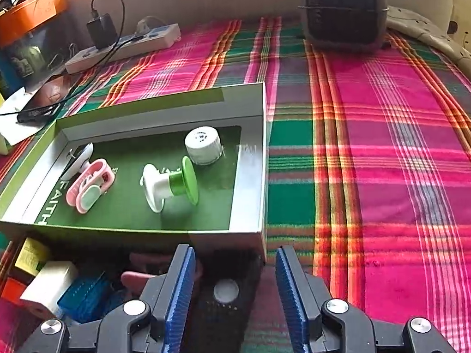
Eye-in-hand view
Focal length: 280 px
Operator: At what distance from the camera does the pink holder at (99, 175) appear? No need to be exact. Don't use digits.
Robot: twenty-two centimetres
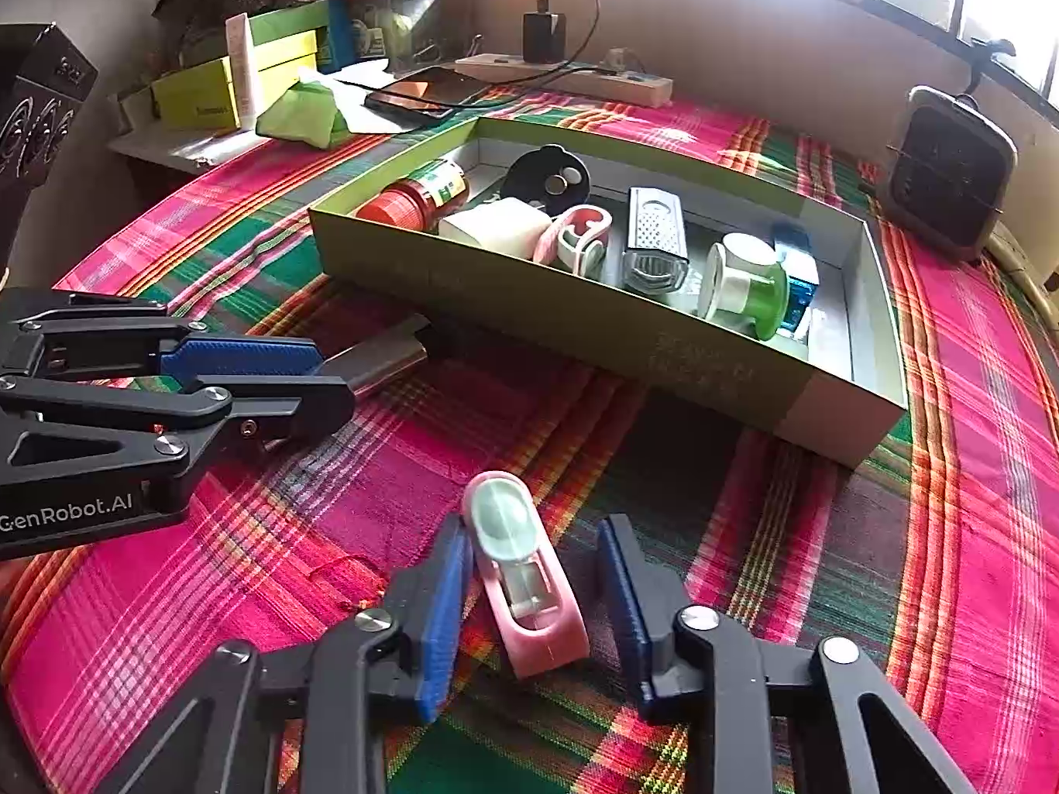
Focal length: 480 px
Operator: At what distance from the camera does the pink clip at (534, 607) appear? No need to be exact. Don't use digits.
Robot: ten centimetres
